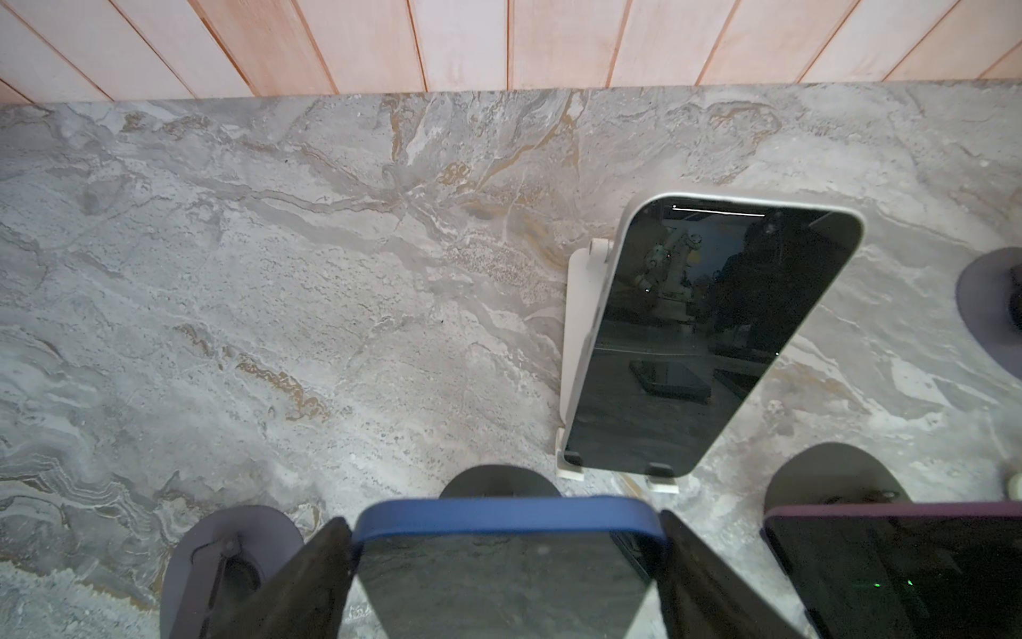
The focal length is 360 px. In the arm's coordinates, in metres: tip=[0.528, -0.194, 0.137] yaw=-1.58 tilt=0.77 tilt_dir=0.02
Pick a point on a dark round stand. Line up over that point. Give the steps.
Dark round stand: pixel (495, 480)
Where the gripper would land: (497, 538)
Gap right in the image ≈ -0.004 m
Gap up in the image ≈ 0.005 m
Image right, in the arm's axes = (cos(yaw), sin(yaw)) = (cos(-1.58), sin(-1.58)) = (-0.009, -1.000)
Image up, in the arm's axes = (-sin(yaw), cos(yaw)) = (1.000, -0.009)
Move = gap right * image right + gap up * image up = -0.004 * (-0.009, -1.000) + 0.005 * (1.000, -0.009) = (0.005, 0.004) m
Target = tip + move = (0.528, -0.194) + (0.005, 0.004) = (0.533, -0.190) m
Length of the move = sqrt(0.005^2 + 0.004^2) = 0.006 m
Lined up before the move (within 0.02 m)? 0.006 < 0.02, so yes
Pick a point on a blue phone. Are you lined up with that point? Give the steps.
Blue phone: pixel (459, 553)
Where the gripper would land: (497, 538)
Gap right in the image ≈ -0.008 m
Gap up in the image ≈ 0.000 m
Image right, in the arm's axes = (cos(yaw), sin(yaw)) = (cos(-1.58), sin(-1.58)) = (-0.009, -1.000)
Image up, in the arm's axes = (-sin(yaw), cos(yaw)) = (1.000, -0.009)
Move = gap right * image right + gap up * image up = -0.008 * (-0.009, -1.000) + 0.000 * (1.000, -0.009) = (0.000, 0.008) m
Target = tip + move = (0.528, -0.194) + (0.000, 0.008) = (0.528, -0.186) m
Length of the move = sqrt(0.000^2 + 0.008^2) = 0.008 m
Lined up (within 0.02 m)? 0.008 < 0.02, so yes
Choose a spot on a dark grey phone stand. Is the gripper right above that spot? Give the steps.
Dark grey phone stand: pixel (832, 473)
Where the gripper would land: (497, 538)
Gap right in the image ≈ 0.191 m
Gap up in the image ≈ 0.008 m
Image right, in the arm's axes = (cos(yaw), sin(yaw)) = (cos(-1.58), sin(-1.58)) = (-0.009, -1.000)
Image up, in the arm's axes = (-sin(yaw), cos(yaw)) = (1.000, -0.009)
Move = gap right * image right + gap up * image up = 0.191 * (-0.009, -1.000) + 0.008 * (1.000, -0.009) = (0.006, -0.191) m
Target = tip + move = (0.528, -0.194) + (0.006, -0.191) = (0.534, -0.385) m
Length of the move = sqrt(0.006^2 + (-0.191)^2) = 0.191 m
Lined up (within 0.02 m)? 0.191 >= 0.02, so no
